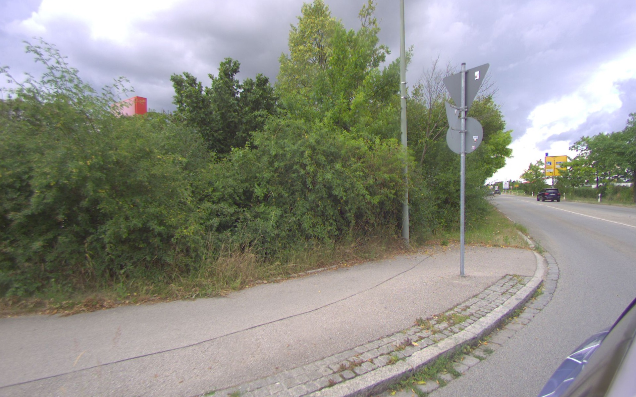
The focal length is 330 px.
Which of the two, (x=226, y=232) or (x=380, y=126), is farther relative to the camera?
(x=380, y=126)

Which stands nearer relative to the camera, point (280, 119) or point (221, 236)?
point (221, 236)

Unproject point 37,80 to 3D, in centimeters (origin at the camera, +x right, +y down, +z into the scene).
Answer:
(-309, -123, 367)

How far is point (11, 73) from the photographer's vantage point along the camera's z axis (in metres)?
3.50

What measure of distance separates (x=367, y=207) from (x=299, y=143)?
1.82 metres

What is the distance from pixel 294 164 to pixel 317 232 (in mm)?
1386

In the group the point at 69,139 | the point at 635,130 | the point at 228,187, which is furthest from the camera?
the point at 635,130

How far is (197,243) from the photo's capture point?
476 centimetres

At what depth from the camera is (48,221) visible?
14.3 feet

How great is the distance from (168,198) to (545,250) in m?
8.47

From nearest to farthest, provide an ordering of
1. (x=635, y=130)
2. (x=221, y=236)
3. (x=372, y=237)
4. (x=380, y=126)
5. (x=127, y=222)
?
(x=127, y=222)
(x=221, y=236)
(x=372, y=237)
(x=380, y=126)
(x=635, y=130)

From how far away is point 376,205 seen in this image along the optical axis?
275 inches

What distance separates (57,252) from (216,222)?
7.01 ft

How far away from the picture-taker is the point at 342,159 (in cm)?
717

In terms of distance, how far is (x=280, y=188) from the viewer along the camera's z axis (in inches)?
241

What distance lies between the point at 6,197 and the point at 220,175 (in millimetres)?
2904

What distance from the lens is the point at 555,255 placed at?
24.2 feet

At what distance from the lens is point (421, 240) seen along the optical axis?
878 centimetres

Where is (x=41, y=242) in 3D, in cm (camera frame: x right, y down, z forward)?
(-343, 57, 415)

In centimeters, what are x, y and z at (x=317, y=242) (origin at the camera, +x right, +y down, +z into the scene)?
(7, 87, 624)

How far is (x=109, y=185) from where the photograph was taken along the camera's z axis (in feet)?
14.4

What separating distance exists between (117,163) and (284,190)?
2699mm

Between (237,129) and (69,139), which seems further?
(237,129)
